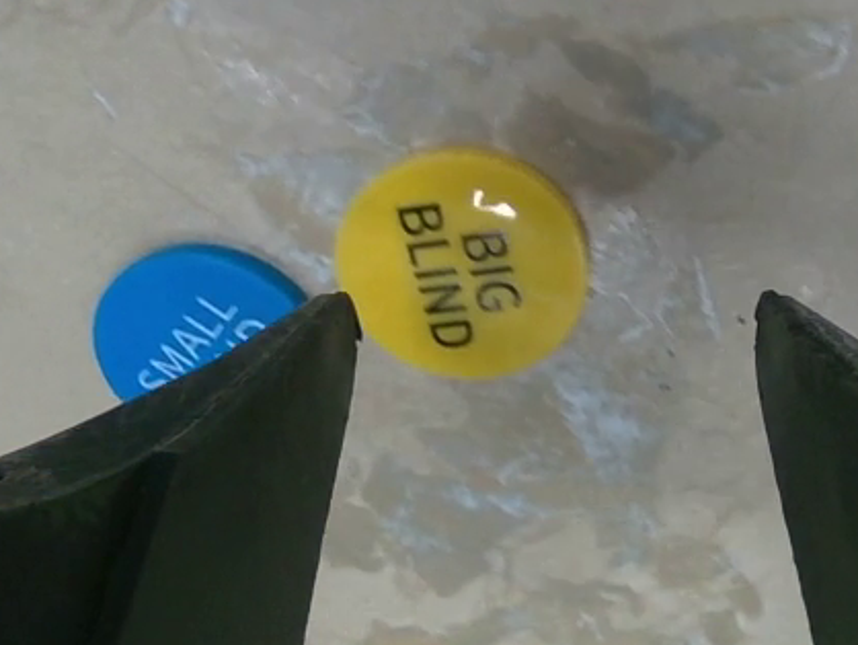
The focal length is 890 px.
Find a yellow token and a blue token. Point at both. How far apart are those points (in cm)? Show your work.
Yellow token: at (462, 235), depth ≈ 17.1 cm
Blue token: at (189, 302), depth ≈ 18.2 cm
Gap across the image ≈ 5.9 cm
Depth gap = 18.2 - 17.1 = 1.1 cm
Distance = sqrt(gap across the image^2 + depth gap^2) = sqrt(5.9^2 + 1.1^2) = 6.0 cm
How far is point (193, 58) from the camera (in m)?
0.165
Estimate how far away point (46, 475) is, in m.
0.073
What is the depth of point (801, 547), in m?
0.122
